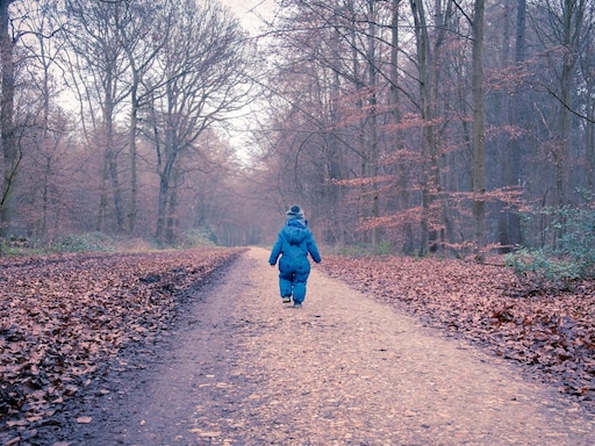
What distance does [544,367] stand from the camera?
205 inches

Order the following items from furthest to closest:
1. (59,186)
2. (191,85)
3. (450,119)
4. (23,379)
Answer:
(191,85) > (59,186) > (450,119) > (23,379)

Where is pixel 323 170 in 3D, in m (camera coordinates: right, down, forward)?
(1.71, -3.46, 32.49)

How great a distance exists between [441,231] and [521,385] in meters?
20.7

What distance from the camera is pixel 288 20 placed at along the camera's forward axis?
16.6 metres

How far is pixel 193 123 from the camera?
1350 inches

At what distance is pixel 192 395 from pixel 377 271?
12.0 m

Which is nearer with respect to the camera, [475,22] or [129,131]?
[475,22]

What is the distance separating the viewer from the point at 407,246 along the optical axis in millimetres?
21718

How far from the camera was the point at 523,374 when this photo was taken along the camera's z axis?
16.5 feet

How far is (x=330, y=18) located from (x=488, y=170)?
20.8 meters

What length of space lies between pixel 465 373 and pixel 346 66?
66.1 ft

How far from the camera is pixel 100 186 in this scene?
1252 inches

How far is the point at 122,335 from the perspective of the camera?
6.65 m

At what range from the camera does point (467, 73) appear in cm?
2468

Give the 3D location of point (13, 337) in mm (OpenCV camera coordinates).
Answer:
(-3148, 1269, 5461)

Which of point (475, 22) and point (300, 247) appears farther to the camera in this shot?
point (475, 22)

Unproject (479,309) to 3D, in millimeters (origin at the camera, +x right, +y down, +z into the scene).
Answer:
(3016, 1438, 8200)

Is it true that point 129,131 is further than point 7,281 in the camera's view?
Yes

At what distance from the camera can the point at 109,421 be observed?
3836 millimetres

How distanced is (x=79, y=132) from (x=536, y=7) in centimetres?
3051

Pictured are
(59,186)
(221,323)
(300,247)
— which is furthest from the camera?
(59,186)

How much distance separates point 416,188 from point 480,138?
386 cm
